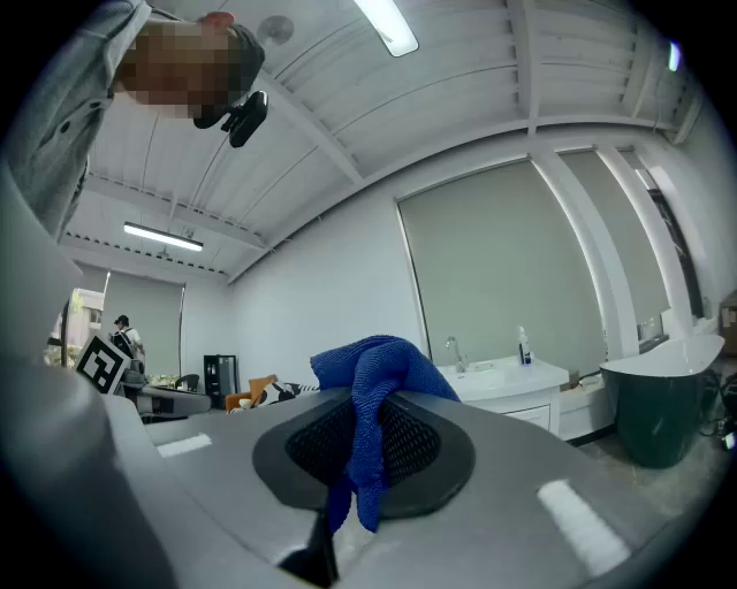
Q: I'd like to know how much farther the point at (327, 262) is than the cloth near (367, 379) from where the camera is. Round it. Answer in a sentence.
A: How much farther the point at (327, 262) is than the cloth near (367, 379) from the camera: 1.8 metres.
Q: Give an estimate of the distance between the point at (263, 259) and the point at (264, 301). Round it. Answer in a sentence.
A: A string stretched from the point at (263, 259) to the point at (264, 301) would measure 0.8 metres.
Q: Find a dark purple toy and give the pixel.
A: I'd need a view that shows the dark purple toy, and this one doesn't.
